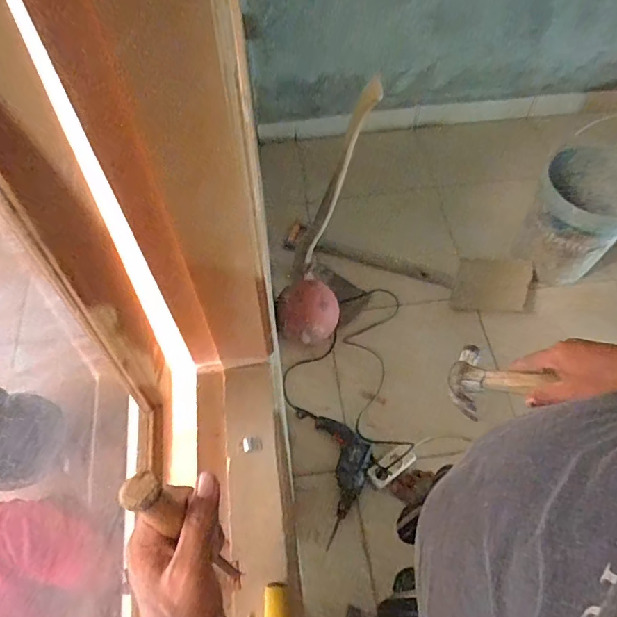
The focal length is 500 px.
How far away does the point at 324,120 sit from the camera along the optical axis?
1.996 meters

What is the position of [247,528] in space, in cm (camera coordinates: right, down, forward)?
(-6.8, 24.4, 55.4)

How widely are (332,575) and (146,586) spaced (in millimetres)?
1034

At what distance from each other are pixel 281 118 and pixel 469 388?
1.733 m

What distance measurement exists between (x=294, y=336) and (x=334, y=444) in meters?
0.352

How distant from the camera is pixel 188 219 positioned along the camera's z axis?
16.07 inches

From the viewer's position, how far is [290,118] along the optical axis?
2.045 m

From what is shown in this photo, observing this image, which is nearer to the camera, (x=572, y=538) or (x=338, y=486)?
(x=572, y=538)

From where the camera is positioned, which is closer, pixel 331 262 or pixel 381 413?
pixel 381 413

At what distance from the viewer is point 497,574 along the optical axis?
299mm

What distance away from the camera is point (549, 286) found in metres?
1.700

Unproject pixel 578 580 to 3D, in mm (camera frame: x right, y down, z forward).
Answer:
(134, 135, 246)

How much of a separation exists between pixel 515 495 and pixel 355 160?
1.829m

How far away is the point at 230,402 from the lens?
62.0 centimetres

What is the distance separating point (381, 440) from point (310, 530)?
30.8 centimetres

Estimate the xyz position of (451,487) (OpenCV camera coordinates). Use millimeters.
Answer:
(113, 141, 394)

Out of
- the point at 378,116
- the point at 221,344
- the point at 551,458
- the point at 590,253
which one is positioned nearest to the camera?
the point at 551,458

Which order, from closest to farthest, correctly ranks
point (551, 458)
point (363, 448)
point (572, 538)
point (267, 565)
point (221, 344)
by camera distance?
point (572, 538), point (551, 458), point (267, 565), point (221, 344), point (363, 448)

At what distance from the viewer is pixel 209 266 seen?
46.1 cm

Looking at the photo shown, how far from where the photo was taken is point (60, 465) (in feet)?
3.692

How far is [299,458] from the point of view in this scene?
1.354m

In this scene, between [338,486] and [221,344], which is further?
[338,486]

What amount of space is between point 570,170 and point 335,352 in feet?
2.895
